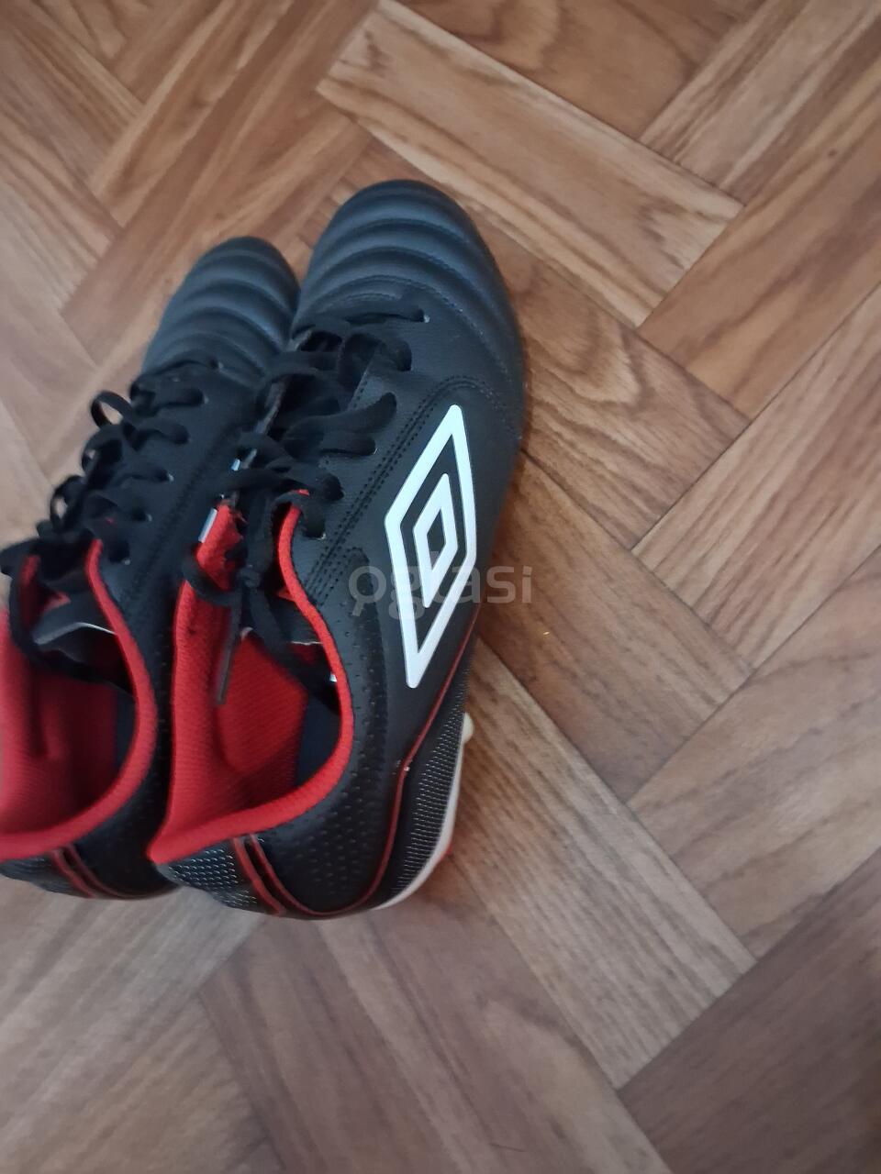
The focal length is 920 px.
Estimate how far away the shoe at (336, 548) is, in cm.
31.9
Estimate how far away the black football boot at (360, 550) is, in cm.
31.9
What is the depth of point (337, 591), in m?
0.269
